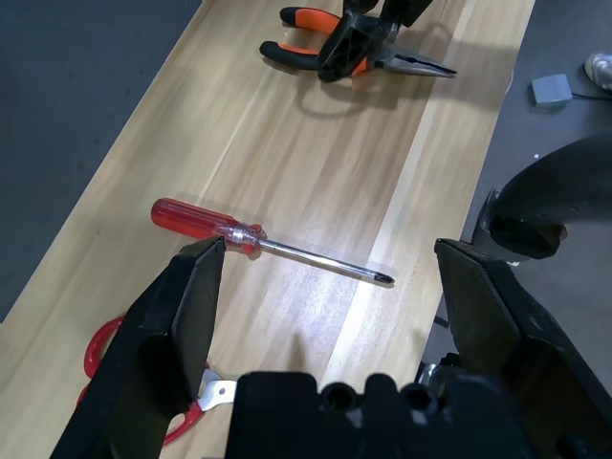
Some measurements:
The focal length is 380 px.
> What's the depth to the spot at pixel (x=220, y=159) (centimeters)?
around 30.4cm
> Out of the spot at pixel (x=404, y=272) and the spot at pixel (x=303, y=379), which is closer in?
the spot at pixel (x=303, y=379)
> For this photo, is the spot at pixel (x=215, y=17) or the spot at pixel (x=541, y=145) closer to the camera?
the spot at pixel (x=215, y=17)
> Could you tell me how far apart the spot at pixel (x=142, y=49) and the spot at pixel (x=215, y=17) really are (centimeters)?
around 7.9cm
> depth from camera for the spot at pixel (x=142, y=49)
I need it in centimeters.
around 31.5cm
